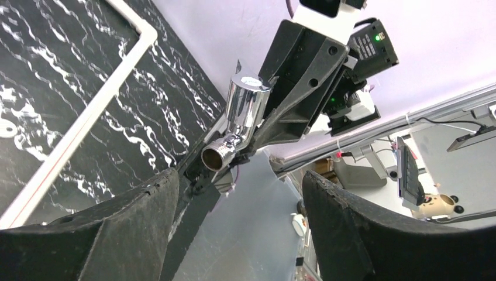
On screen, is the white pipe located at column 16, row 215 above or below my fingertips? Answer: Below
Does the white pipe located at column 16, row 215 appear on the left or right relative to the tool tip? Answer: Left
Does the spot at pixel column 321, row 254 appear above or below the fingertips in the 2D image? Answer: Below
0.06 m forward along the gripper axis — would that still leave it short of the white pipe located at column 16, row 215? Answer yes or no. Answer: No
